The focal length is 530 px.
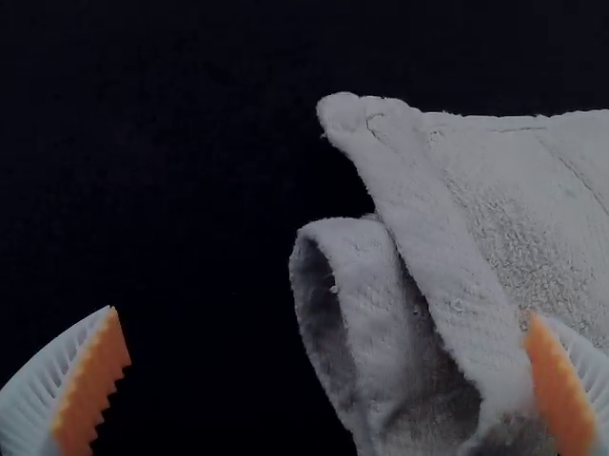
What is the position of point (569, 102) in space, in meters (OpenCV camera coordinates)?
(0.101, -0.057, 0.191)

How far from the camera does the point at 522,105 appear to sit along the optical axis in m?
0.185

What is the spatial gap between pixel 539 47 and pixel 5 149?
0.720 feet

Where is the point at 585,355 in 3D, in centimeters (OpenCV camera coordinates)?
(8.0, 3.7, 14.2)

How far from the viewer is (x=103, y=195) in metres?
0.149

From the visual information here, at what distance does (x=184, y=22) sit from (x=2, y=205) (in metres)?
0.096

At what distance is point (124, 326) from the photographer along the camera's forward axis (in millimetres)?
134

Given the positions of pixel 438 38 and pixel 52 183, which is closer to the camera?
pixel 52 183

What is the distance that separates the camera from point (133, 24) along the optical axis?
0.175 m

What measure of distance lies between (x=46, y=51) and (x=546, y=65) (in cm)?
20.8

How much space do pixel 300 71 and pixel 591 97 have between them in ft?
0.416

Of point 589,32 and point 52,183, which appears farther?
point 589,32

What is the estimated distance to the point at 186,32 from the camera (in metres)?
0.176

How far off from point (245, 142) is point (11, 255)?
3.36 inches

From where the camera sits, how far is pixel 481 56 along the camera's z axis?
191mm

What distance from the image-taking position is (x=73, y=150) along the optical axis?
0.154 metres

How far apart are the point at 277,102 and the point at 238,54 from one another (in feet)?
0.083

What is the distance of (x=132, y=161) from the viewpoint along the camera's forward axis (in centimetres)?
15.5

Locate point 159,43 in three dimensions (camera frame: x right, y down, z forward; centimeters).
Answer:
(-6.2, -7.2, 17.3)

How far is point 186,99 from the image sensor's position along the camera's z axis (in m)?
0.166

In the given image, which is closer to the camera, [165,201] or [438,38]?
[165,201]
